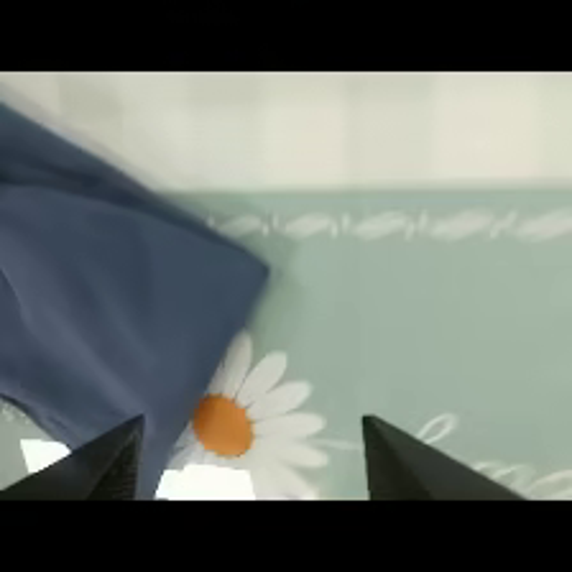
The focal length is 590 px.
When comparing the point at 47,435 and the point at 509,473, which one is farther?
the point at 47,435

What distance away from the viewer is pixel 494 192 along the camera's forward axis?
25.9cm

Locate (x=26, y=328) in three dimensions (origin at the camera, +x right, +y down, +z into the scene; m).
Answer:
(-0.140, 0.007, 0.371)

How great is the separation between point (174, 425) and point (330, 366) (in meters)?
0.105

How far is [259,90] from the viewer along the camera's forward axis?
293 millimetres

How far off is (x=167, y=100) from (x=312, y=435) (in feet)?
0.657

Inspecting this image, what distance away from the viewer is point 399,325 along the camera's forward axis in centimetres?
29.2

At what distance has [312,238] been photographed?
0.986 feet

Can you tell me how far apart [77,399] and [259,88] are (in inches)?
8.64

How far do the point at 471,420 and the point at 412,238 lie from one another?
93 mm

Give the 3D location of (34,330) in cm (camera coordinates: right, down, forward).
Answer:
(-13.5, 0.8, 36.8)

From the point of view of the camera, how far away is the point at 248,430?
0.350 meters

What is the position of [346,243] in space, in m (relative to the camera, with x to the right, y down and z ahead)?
(0.049, -0.037, 0.294)

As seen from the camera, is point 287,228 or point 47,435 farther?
point 47,435

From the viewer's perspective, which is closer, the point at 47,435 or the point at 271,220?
the point at 271,220

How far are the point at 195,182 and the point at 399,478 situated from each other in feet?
0.692

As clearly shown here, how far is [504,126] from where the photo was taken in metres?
0.253

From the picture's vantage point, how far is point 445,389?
0.287m

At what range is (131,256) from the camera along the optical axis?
0.329 metres

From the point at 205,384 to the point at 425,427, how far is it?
0.123 meters

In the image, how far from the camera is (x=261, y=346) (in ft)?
1.080
